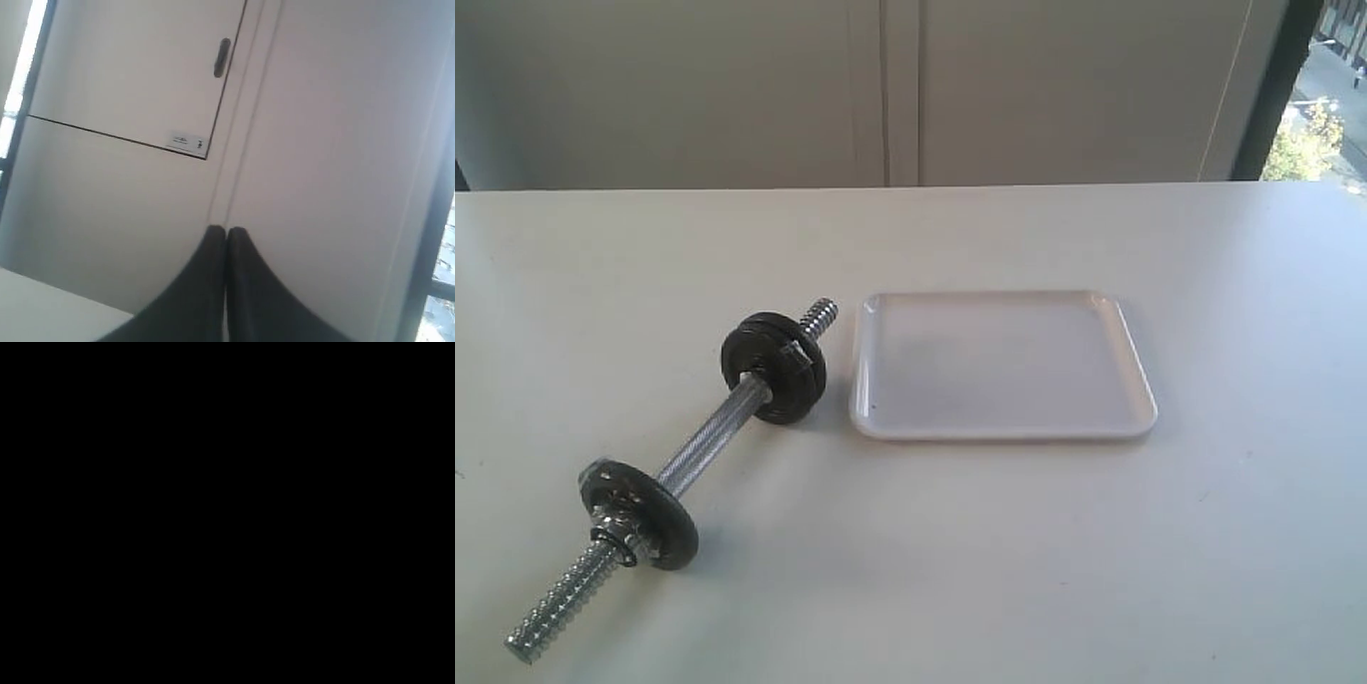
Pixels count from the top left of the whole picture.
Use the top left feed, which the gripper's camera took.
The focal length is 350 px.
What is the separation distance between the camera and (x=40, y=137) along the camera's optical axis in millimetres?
1147

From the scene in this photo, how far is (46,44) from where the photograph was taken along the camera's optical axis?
112.0 centimetres

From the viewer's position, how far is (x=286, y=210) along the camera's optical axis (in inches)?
36.55

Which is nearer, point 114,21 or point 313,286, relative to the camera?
point 313,286

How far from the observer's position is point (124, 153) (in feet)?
3.579

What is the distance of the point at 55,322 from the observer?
73.7 cm

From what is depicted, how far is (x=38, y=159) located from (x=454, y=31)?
4.067 feet

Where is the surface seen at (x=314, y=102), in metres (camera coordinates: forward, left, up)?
(0.917, -0.232, 0.142)

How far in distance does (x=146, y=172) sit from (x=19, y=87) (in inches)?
19.21

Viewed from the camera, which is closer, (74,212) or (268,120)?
(268,120)

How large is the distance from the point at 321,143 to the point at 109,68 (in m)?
0.664

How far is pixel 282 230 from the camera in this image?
93.1 cm

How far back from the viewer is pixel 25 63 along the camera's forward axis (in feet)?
3.587

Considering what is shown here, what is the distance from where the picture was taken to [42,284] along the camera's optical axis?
890mm

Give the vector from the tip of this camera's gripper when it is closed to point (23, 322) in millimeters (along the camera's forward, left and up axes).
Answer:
(595, 411, -304)

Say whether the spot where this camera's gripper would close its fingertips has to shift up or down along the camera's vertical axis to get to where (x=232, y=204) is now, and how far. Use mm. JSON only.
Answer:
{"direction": "down", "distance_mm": 99}

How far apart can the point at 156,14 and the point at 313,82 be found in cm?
49.8

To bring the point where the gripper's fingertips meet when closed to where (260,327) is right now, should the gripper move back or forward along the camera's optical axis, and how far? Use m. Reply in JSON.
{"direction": "back", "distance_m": 0.057}

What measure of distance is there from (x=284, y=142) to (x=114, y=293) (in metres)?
0.660

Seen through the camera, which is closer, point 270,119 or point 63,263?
point 270,119

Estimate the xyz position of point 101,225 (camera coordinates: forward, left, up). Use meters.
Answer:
(1.077, 0.383, -0.211)

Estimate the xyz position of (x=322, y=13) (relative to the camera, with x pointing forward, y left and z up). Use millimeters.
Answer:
(912, -249, 370)

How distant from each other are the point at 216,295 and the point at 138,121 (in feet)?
3.385

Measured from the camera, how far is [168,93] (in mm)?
1032

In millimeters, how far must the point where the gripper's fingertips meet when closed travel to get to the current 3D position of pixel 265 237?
851
